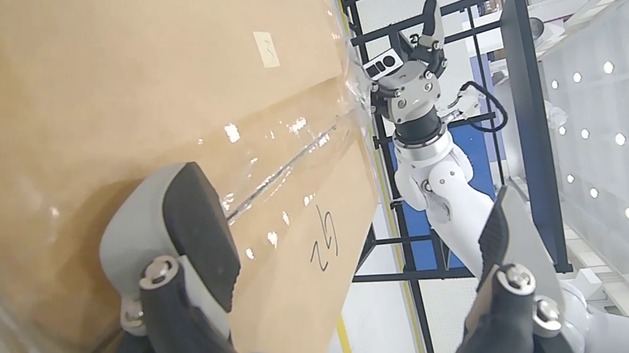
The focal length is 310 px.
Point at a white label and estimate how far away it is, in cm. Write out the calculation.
Location: (263, 39)
Edge pixels: (260, 31), (272, 66)
Apparent size = √((272 - 260)² + (66 - 31)²) = 37 px
Real size ≈ 2.0 cm
Distance from the camera = focal length · real size / apparent size = 310 · 2.0 / 37 = 16.8 cm
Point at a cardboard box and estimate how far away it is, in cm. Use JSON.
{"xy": [112, 49], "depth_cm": 9.7}
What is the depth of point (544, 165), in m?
0.842
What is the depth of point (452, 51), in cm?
273.4
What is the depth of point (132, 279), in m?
0.078
